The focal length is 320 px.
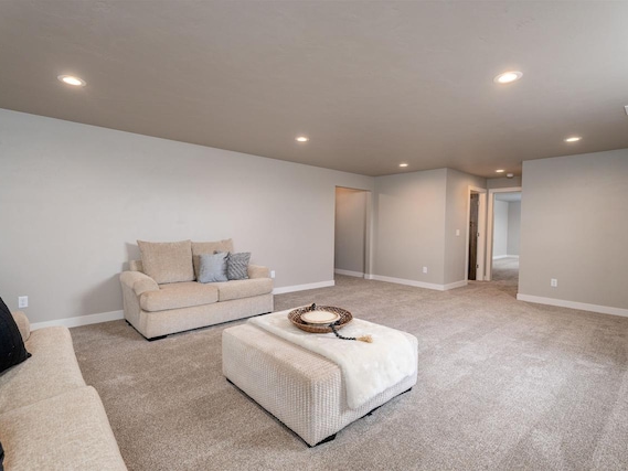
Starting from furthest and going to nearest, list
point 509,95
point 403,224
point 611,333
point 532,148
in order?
point 403,224, point 532,148, point 611,333, point 509,95

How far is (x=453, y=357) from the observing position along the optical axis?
2935 mm

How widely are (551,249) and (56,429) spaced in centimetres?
613

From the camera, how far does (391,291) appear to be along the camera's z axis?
584 cm

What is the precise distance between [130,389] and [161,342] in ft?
3.07

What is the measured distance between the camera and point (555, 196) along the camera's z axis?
5.04 meters

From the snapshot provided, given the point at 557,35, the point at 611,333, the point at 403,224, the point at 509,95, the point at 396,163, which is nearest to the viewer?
the point at 557,35

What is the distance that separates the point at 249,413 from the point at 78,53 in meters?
2.64

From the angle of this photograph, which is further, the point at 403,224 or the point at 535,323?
the point at 403,224

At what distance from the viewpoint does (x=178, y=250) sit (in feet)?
13.3

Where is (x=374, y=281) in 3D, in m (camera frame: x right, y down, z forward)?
(1.30, 0.99, 6.89)

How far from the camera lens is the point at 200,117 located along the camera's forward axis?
133 inches

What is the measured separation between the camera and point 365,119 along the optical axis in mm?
3348

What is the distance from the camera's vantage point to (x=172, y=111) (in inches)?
127

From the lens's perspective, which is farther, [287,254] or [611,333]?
[287,254]

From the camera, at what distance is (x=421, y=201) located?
252 inches

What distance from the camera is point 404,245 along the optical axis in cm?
669

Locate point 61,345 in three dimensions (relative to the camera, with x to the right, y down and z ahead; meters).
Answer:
(-1.52, 0.66, 1.92)

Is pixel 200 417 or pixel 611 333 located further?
pixel 611 333

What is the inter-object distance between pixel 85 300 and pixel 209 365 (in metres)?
2.13

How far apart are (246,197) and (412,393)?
3.79 meters

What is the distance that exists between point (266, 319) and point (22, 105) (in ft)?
10.5

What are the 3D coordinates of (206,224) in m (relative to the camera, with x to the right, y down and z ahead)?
(-1.58, -0.16, 4.73)
